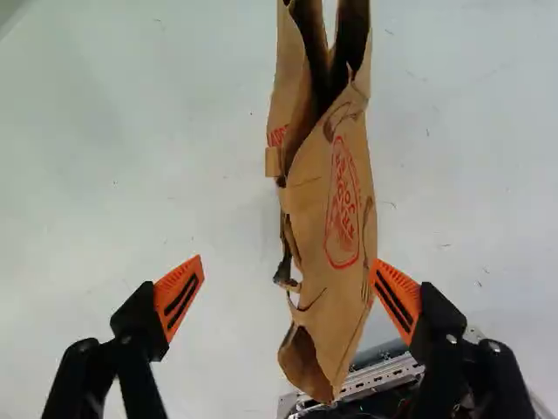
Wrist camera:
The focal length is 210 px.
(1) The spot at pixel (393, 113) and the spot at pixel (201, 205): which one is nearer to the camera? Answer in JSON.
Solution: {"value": "spot at pixel (393, 113)"}
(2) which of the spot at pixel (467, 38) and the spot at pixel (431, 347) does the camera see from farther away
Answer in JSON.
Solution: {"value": "spot at pixel (467, 38)"}
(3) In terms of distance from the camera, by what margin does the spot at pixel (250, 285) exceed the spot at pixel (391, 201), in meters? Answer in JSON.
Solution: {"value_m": 0.095}
